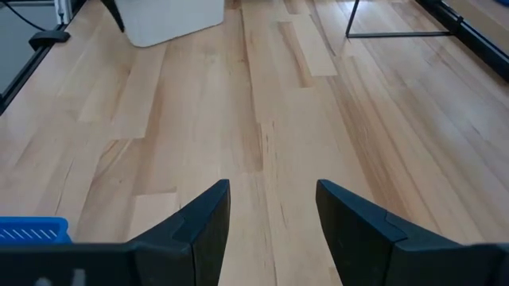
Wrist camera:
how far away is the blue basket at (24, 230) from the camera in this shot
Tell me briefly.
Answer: I'd say 195 mm.
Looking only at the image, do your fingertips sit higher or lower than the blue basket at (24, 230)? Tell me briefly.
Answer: The fingertips are higher in the image.
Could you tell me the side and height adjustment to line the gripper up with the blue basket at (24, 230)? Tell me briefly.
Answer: 184 mm to the left and 73 mm down, then it's aligned.
